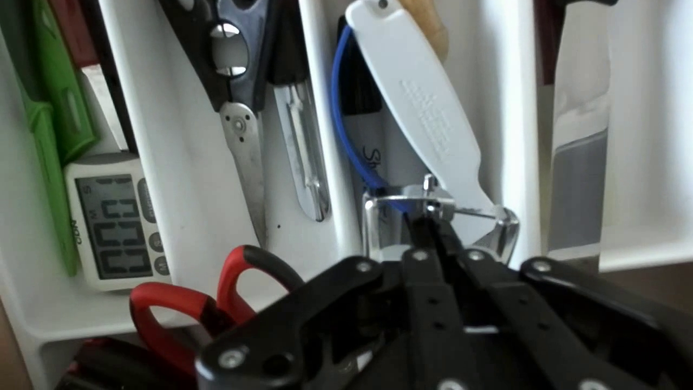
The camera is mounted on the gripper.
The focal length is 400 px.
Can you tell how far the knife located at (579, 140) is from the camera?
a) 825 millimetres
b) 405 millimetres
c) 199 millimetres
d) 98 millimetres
c) 199 millimetres
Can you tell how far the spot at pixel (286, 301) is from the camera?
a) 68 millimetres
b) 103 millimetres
b) 103 millimetres
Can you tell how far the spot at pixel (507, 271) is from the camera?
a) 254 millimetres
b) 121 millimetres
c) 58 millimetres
b) 121 millimetres
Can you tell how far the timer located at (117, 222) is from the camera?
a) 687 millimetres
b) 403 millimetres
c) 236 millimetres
c) 236 millimetres
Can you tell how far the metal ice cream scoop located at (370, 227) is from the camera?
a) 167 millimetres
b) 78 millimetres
a) 167 millimetres
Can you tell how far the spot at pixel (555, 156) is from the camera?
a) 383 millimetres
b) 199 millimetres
b) 199 millimetres
